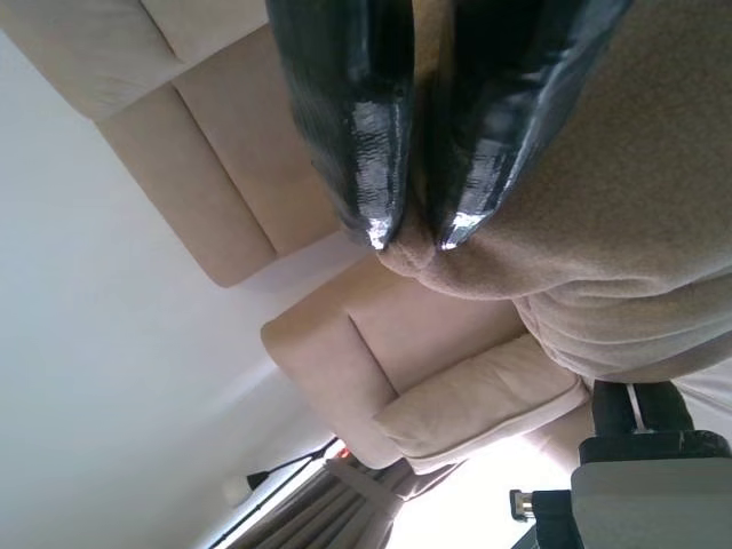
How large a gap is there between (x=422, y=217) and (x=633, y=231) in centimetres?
4.5

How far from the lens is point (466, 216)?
0.254 feet

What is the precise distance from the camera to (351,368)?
1.067 meters

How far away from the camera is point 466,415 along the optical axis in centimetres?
107.5

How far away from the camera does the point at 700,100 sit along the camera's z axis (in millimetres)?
84

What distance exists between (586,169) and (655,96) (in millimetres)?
17

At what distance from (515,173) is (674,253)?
0.051 metres

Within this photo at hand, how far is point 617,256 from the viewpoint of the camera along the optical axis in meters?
0.096

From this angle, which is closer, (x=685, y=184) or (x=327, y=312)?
(x=685, y=184)

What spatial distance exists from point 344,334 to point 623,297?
3.037 feet

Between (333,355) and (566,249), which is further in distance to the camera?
(333,355)

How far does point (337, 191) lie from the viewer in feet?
0.240

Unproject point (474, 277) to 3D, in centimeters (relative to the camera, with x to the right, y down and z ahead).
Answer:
(2.6, -0.1, 11.1)

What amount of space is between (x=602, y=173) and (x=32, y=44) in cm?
115.1

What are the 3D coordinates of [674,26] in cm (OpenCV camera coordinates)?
(5.4, -4.4, 8.0)

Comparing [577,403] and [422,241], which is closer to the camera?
[422,241]

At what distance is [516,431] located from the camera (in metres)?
1.107

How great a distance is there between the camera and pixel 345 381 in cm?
107.1

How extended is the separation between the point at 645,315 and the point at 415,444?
1.044 m

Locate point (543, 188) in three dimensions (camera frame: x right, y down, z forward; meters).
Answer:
(0.037, -0.019, 0.094)

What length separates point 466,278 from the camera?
111 millimetres
